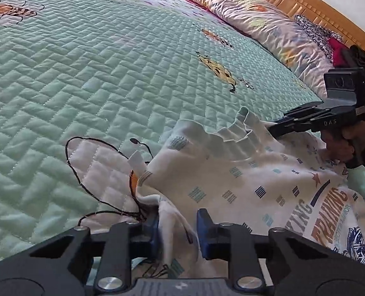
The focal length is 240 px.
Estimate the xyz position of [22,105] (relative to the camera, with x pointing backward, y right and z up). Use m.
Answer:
(-0.156, -0.126, 0.035)

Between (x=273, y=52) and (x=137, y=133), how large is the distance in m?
1.05

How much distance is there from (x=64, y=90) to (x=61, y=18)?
223mm

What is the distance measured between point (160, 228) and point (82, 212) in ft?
0.15

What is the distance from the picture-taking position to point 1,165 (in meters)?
0.12

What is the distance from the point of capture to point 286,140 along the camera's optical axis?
32.6 cm

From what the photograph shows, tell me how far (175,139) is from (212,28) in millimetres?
729

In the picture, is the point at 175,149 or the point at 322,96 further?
the point at 322,96

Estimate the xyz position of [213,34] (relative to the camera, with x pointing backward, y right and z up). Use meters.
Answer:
(-0.688, 0.097, 0.359)

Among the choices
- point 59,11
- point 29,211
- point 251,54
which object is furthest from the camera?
point 251,54

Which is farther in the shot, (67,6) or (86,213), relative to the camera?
(67,6)

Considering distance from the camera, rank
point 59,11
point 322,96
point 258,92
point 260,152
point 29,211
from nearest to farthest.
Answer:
point 29,211
point 260,152
point 59,11
point 258,92
point 322,96

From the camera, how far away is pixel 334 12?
3.761 ft

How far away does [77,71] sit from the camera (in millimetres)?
222

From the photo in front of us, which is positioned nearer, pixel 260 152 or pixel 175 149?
pixel 175 149

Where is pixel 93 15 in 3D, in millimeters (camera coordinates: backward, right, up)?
(-377, -166, 253)

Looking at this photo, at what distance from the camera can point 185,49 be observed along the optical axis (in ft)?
1.41

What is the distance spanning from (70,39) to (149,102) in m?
0.15

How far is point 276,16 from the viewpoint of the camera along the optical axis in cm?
102.1

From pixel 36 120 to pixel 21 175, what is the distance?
0.171ft

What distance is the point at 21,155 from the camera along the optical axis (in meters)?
0.13

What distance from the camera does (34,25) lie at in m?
0.26

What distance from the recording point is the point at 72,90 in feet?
0.65
